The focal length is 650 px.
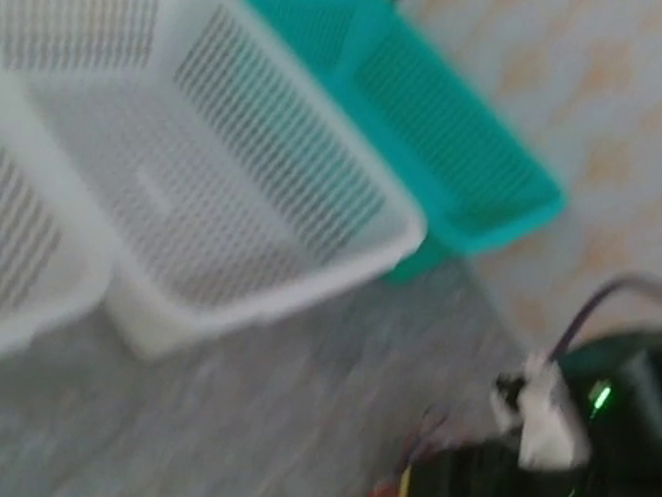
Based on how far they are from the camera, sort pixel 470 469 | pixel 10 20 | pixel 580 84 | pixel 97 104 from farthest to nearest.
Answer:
pixel 580 84 → pixel 97 104 → pixel 10 20 → pixel 470 469

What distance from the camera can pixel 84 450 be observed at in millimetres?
377

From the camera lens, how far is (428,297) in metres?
0.652

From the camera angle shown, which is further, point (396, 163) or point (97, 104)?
point (396, 163)

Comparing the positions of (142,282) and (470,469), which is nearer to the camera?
(142,282)

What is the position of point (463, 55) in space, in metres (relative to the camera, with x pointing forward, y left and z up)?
(0.787, -0.156, 0.226)

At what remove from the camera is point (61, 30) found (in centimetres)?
55.1

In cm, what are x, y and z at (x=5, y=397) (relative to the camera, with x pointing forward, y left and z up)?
(37.4, 19.4, -8.9)

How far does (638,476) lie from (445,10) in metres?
0.619

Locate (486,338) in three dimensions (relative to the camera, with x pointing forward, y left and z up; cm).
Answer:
(65.8, -15.8, -9.2)

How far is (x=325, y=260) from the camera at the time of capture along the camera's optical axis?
571 mm

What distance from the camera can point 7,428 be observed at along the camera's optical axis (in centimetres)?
36.2

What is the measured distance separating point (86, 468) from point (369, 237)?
0.930 feet

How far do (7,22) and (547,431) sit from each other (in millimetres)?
493

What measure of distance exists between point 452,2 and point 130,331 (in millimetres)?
568

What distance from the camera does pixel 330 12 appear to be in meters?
0.764

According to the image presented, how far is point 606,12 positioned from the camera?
2.208 feet

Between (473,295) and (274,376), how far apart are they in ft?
0.946

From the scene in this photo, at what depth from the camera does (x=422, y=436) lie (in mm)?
523

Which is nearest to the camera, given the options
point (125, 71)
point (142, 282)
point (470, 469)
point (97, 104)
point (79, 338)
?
point (142, 282)

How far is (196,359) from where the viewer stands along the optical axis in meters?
0.462

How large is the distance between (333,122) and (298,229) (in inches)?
3.85

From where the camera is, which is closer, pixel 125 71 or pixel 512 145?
pixel 125 71
